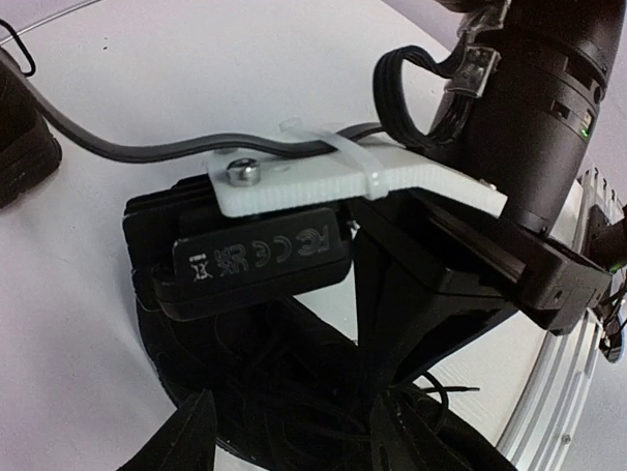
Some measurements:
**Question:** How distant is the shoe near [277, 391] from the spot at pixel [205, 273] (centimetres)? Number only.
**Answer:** 11.8

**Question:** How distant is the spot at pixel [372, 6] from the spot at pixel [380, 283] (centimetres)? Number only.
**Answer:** 58.2

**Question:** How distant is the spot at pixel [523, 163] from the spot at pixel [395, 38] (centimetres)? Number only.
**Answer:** 49.9

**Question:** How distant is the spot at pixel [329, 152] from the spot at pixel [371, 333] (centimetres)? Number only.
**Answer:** 7.9

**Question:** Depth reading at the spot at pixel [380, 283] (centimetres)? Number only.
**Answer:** 12.3

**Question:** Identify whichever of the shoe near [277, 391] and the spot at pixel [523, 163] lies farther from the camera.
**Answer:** shoe near [277, 391]

